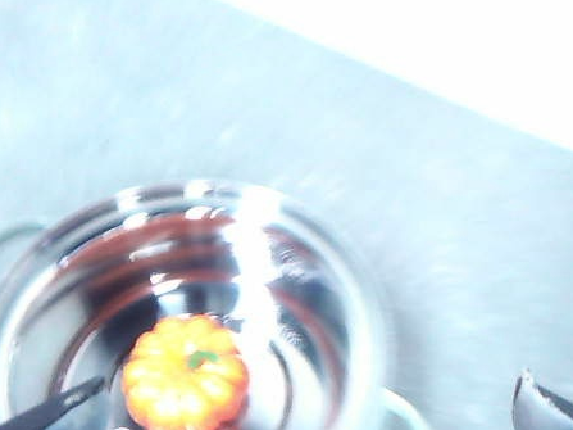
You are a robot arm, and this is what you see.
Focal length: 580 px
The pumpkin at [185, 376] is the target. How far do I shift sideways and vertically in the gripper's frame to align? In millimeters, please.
Left by 78 millimeters; down by 110 millimeters.
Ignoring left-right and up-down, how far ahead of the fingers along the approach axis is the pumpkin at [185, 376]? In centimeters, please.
19.3 centimeters.
